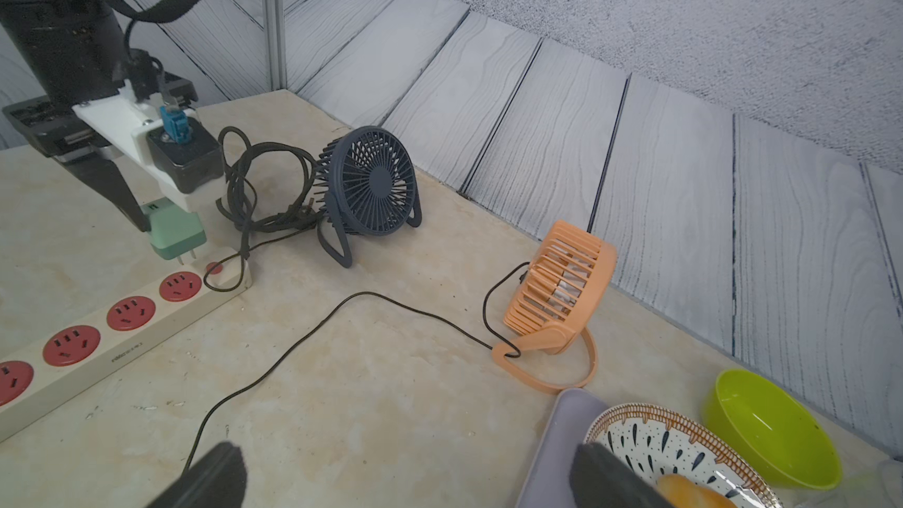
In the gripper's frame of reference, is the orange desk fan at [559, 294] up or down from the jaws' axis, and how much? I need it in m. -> 0.098 meters down
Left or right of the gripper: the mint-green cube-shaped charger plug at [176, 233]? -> left
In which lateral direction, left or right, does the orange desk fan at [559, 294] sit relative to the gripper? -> right
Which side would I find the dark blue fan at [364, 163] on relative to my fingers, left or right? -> left
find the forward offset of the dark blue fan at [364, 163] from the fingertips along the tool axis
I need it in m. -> about 0.353 meters
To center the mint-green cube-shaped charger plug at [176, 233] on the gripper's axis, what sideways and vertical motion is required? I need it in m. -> 0.214 meters to the left / 0.044 meters down
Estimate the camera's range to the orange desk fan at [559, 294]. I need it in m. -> about 0.333 meters
